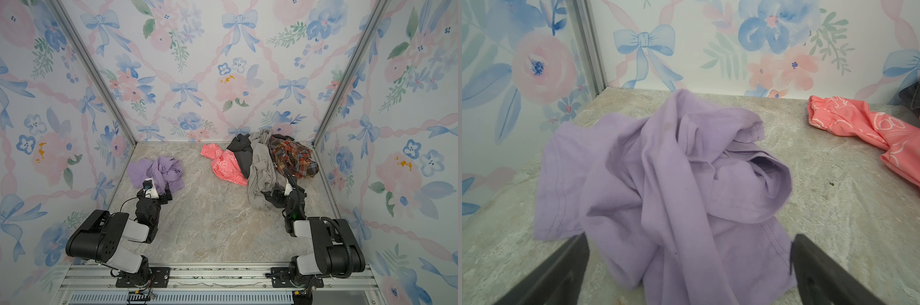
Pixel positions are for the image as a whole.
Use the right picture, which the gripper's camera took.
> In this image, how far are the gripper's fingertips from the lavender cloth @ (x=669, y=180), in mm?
About 87 millimetres straight-line.
